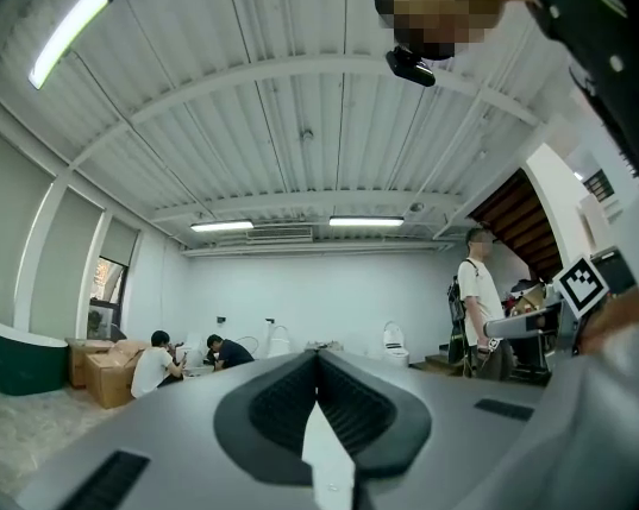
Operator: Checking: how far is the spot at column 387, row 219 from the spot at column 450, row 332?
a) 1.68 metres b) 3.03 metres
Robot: b)
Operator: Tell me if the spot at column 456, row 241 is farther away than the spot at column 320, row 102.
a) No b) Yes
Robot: b)
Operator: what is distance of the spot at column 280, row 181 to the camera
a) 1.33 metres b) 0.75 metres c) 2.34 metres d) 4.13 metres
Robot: c)
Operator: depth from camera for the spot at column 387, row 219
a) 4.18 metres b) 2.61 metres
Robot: b)
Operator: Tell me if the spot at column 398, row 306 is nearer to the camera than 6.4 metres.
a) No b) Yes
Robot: b)
